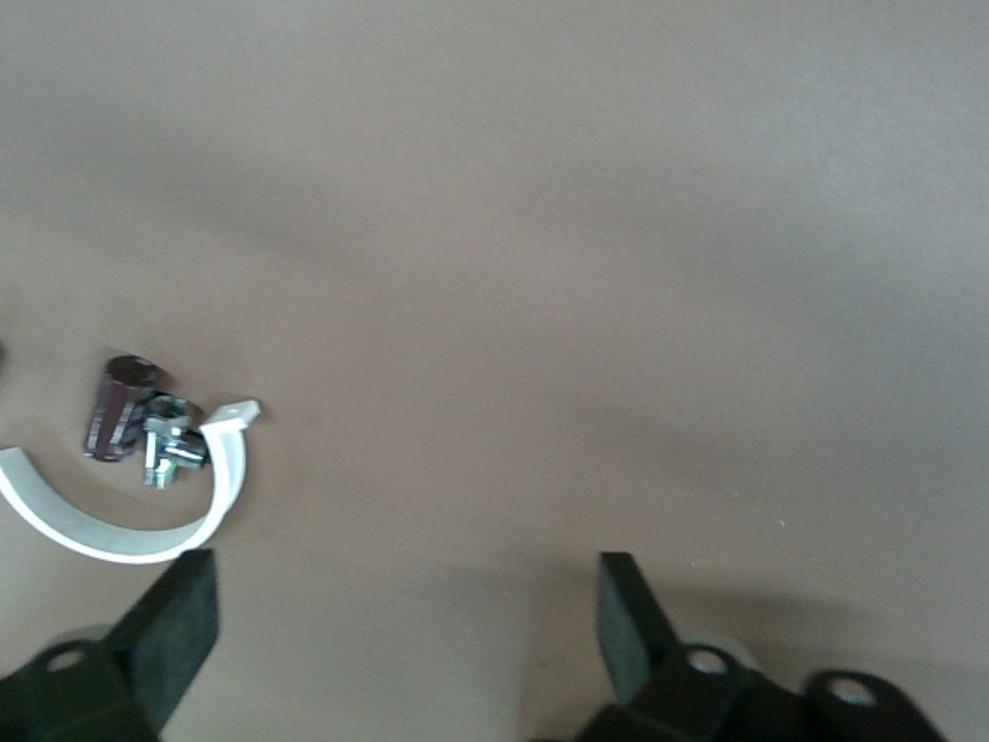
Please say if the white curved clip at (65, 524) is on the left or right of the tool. Going by the photo, left.
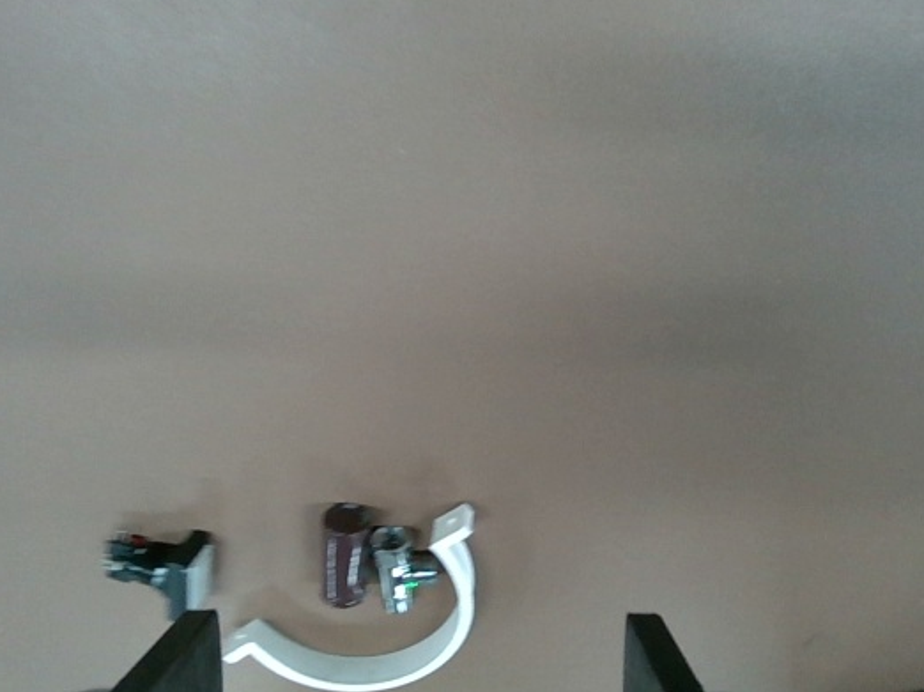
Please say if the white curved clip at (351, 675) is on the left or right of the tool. Going by the photo, left.
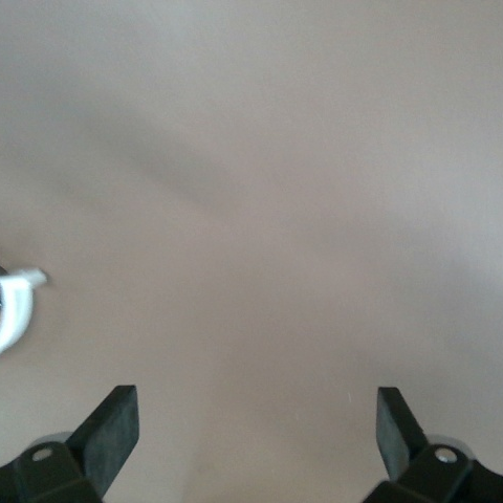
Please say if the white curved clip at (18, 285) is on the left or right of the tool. Going by the photo, left.
